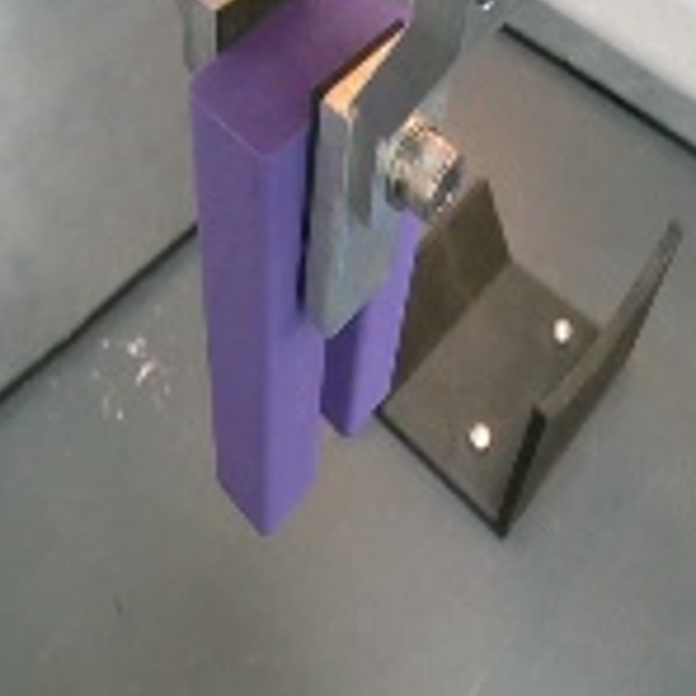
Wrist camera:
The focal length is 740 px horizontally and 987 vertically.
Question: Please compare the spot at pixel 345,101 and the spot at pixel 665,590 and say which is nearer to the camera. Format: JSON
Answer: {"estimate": "spot at pixel 345,101"}

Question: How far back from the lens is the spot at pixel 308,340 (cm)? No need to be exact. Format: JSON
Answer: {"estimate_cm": 15}

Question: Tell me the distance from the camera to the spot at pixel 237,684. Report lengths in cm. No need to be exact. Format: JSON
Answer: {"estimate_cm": 32}

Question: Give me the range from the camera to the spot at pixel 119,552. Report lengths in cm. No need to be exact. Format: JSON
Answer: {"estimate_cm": 34}

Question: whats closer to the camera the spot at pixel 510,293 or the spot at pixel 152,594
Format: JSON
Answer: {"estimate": "spot at pixel 152,594"}

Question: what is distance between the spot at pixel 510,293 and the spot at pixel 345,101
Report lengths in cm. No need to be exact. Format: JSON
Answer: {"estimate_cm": 34}

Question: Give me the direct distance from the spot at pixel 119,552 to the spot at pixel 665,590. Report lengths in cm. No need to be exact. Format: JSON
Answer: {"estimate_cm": 26}

